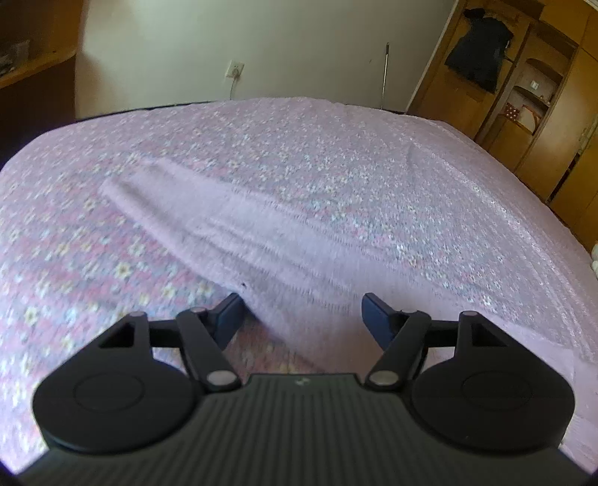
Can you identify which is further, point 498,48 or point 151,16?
point 498,48

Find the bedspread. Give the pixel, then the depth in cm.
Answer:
[336,157], 35.8 cm

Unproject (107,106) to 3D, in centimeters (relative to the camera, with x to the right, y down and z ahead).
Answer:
(-89.8, -57.8, 94.8)

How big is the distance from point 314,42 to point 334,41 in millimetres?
186

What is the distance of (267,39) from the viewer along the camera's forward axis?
130.2cm

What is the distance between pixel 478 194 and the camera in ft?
1.600

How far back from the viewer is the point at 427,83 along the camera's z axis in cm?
278.1

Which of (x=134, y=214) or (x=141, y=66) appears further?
(x=141, y=66)

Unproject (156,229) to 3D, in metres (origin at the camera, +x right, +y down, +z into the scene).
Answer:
(-0.104, -0.002, 0.178)

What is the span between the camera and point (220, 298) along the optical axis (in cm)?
15.9

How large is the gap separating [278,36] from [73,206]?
1.617m

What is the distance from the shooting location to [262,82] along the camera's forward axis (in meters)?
1.512

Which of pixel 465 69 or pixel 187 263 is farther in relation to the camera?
pixel 465 69

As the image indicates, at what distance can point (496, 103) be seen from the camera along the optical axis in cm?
222.3

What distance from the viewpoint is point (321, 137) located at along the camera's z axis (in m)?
0.395

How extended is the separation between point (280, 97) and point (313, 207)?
5.546ft

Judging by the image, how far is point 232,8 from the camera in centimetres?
101.7

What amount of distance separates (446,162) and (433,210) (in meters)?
0.287
